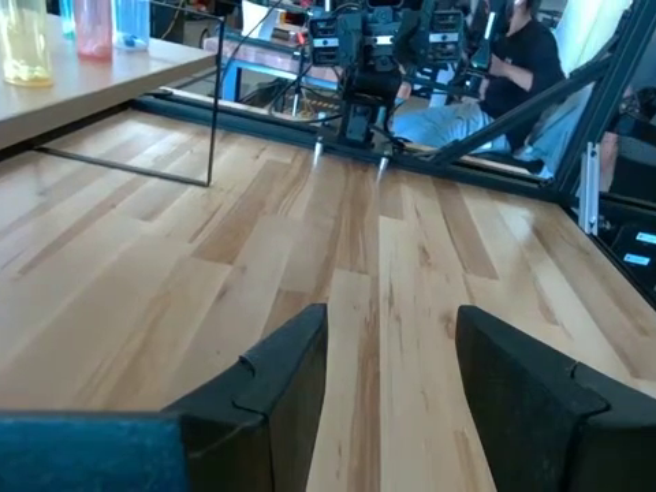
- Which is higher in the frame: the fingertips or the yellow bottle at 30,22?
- the yellow bottle at 30,22
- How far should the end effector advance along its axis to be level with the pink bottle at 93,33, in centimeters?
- about 24.2 cm
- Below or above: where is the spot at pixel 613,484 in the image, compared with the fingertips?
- below
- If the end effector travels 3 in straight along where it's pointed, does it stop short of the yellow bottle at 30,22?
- yep
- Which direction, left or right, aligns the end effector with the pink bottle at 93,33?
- left
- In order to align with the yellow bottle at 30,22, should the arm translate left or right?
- left
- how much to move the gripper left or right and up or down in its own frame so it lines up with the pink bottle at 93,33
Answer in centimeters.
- left 19.7 cm, up 9.3 cm
